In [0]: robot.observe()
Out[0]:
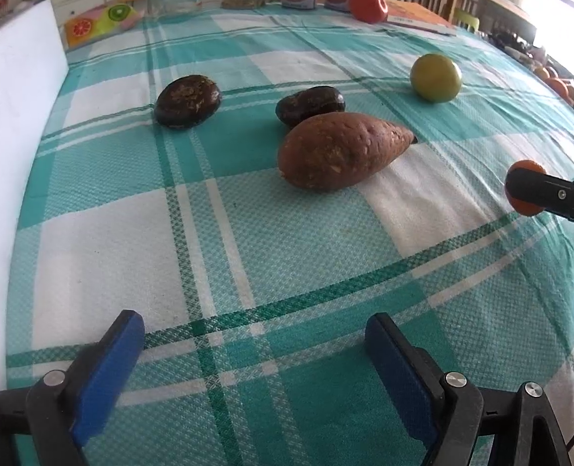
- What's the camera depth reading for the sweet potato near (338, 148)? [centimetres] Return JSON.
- {"result_cm": 13.6}
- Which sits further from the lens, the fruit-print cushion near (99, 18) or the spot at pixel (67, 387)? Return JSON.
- {"result": "fruit-print cushion near (99, 18)"}
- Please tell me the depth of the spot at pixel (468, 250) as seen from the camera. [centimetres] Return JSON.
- {"result_cm": 14.8}
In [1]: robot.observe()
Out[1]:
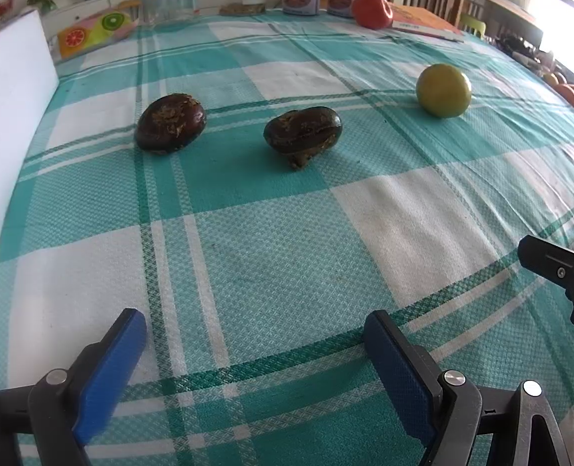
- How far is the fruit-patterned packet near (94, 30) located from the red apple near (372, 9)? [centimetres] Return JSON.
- {"result_cm": 40.9}
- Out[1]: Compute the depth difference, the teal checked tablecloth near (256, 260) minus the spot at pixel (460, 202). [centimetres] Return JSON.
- {"result_cm": -3.4}
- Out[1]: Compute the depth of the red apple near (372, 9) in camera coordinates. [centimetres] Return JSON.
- {"result_cm": 36.8}
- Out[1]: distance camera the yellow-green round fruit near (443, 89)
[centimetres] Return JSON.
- {"result_cm": 20.8}
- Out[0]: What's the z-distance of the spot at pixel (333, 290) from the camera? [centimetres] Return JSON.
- {"result_cm": 13.0}
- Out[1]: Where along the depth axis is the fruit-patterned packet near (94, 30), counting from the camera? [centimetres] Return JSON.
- {"result_cm": 29.6}
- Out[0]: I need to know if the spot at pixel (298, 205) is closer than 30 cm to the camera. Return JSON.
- {"result": true}
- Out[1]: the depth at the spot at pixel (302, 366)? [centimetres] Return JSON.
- {"result_cm": 10.8}
